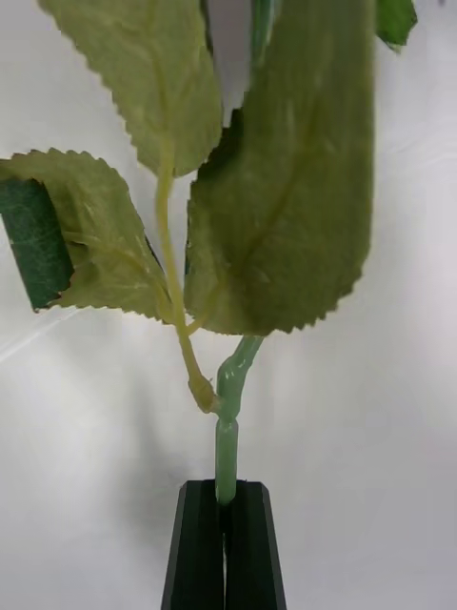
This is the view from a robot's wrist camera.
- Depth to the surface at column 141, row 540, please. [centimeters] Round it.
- 14 centimeters
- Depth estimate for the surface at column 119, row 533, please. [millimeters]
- 136 millimeters
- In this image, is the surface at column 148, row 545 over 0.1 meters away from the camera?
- yes
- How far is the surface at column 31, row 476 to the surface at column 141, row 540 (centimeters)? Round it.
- 5 centimeters
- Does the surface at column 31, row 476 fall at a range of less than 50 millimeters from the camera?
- no
